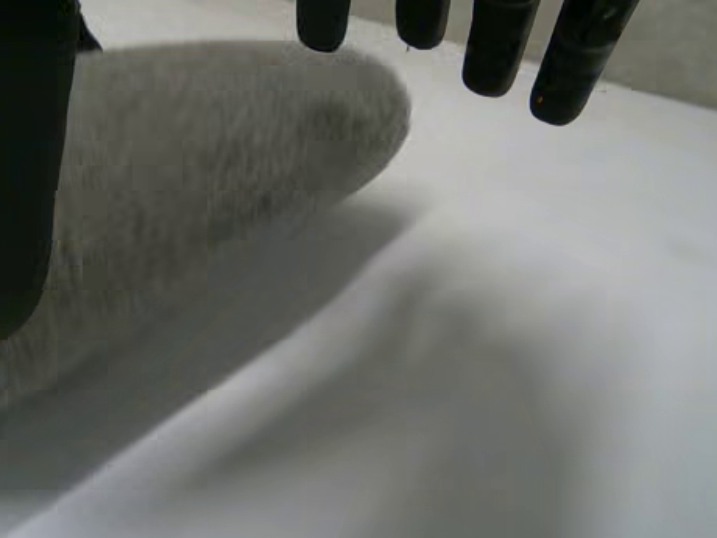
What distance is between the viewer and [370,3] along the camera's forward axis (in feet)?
2.434

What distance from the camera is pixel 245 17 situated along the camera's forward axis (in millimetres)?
702

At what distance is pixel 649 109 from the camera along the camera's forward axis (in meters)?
0.557

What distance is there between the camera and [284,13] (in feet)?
2.435
